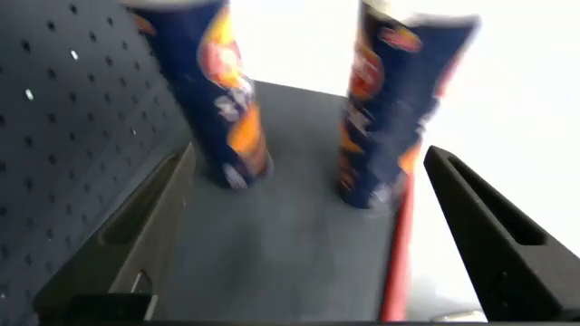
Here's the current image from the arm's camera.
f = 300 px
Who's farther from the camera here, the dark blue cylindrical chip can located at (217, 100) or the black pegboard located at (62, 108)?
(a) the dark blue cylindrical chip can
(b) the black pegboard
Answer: b
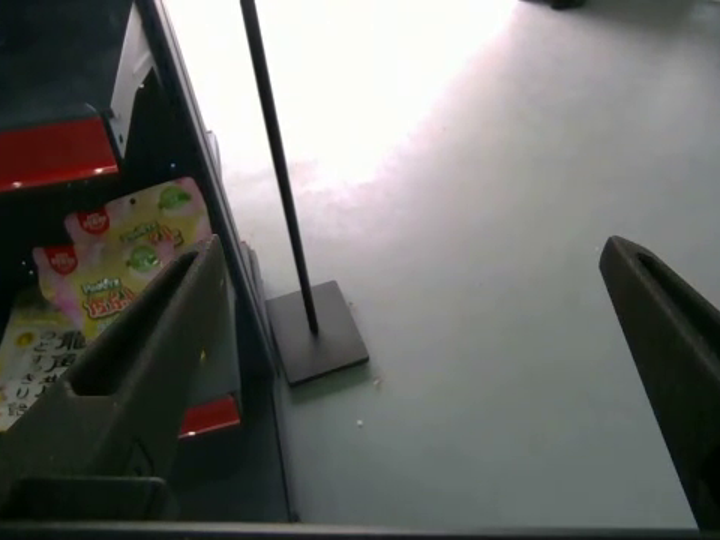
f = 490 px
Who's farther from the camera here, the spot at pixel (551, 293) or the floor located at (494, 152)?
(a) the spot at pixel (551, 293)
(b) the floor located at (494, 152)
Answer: b
